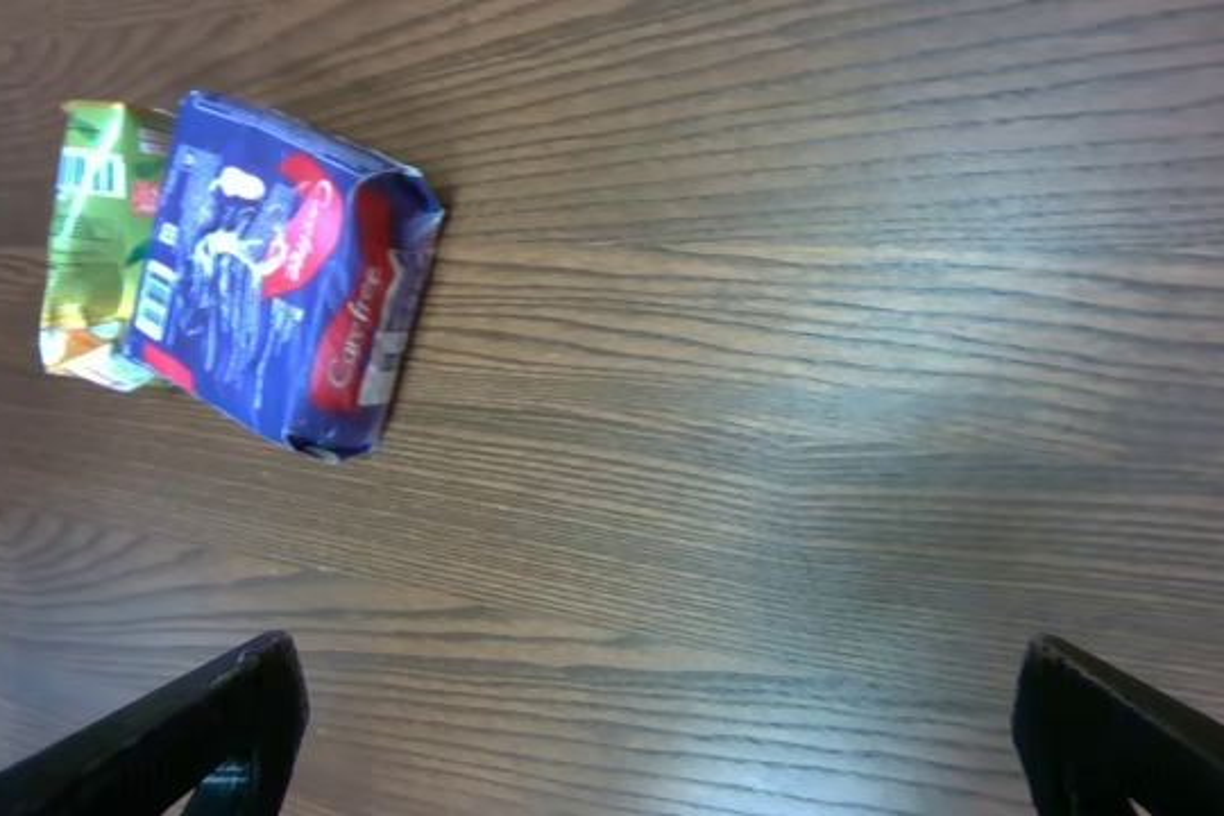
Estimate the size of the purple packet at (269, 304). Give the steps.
Physical size ~ 12.4 cm
Opposite edges: (235, 418), (322, 134)
Size in pixels = sqrt((322 - 235)**2 + (418 - 134)**2) = 297 px
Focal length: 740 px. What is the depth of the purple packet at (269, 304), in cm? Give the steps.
Depth = focal length * physical size / size in pixels = 740 * 12.4 / 297 = 30.9 cm
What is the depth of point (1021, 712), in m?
0.09
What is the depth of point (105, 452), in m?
0.42
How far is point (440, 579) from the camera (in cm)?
34.2
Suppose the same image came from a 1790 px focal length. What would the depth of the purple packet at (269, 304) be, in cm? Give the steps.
Depth = focal length * physical size / size in pixels = 1790 * 12.4 / 297 = 74.7 cm
